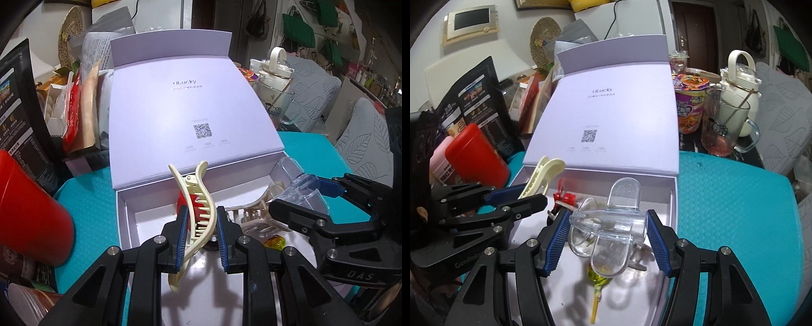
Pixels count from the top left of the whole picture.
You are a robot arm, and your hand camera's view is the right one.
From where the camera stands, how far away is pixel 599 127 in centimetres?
19.7

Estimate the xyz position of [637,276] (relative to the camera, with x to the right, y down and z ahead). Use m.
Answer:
(0.032, 0.113, 0.138)

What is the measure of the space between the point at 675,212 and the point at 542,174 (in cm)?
13.9

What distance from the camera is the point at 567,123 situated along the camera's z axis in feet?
0.715

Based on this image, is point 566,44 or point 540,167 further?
point 566,44

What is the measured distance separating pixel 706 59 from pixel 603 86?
362.0 centimetres

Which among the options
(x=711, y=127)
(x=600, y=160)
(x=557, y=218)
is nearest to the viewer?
(x=557, y=218)

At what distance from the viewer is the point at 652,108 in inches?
7.24

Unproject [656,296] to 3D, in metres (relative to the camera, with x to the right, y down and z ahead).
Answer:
(0.050, 0.129, 0.115)

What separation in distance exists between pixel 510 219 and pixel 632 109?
0.609 feet

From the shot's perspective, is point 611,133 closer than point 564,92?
Yes

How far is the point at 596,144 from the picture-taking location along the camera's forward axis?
0.189 meters

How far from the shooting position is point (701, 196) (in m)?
0.180

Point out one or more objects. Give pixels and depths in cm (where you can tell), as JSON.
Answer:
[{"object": "red clip", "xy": [563, 198]}, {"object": "clear plastic hair clip", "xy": [611, 226]}, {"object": "white kettle", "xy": [742, 75]}, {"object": "instant noodle cup", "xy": [690, 105], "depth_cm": 23.8}, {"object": "glass mug", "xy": [726, 128]}, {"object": "yellow lollipop", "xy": [597, 293], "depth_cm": 12.5}]

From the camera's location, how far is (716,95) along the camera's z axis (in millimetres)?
209

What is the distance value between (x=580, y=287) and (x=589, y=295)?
1.4cm

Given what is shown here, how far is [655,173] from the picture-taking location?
0.514ft

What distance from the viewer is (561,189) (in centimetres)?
21.1
